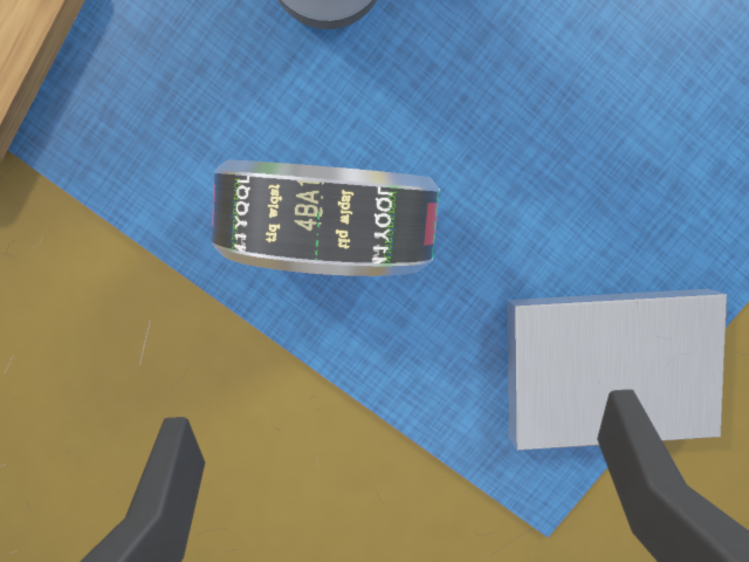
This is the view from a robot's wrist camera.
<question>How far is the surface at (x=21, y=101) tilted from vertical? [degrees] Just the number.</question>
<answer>0</answer>
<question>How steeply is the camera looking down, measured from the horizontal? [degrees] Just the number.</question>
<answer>81</answer>
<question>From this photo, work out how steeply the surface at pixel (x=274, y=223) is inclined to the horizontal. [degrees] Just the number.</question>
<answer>22</answer>
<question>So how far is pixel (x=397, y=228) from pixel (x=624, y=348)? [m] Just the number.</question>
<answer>0.14</answer>
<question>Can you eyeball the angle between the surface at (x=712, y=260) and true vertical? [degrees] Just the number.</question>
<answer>90</answer>
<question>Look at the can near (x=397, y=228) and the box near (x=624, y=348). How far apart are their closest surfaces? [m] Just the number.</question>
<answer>0.05</answer>
